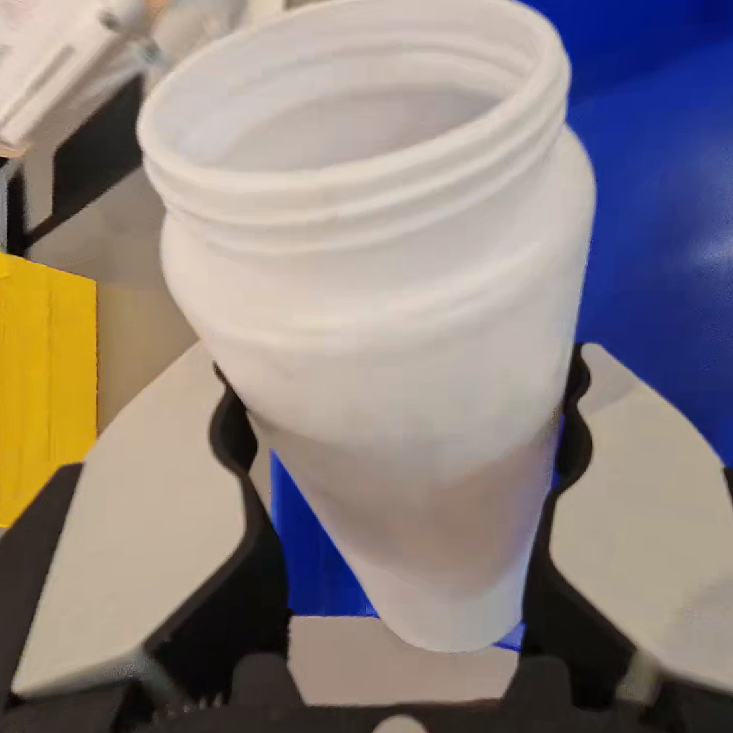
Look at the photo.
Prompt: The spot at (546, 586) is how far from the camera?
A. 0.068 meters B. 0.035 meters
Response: A

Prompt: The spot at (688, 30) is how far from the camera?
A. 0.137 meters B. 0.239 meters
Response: B

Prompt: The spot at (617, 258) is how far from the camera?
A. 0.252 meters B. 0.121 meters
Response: A

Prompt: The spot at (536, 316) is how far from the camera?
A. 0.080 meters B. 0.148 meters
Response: A

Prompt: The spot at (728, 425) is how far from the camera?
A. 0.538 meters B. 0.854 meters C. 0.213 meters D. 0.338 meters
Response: C

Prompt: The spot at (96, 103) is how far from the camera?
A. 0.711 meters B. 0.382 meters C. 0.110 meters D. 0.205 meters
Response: A

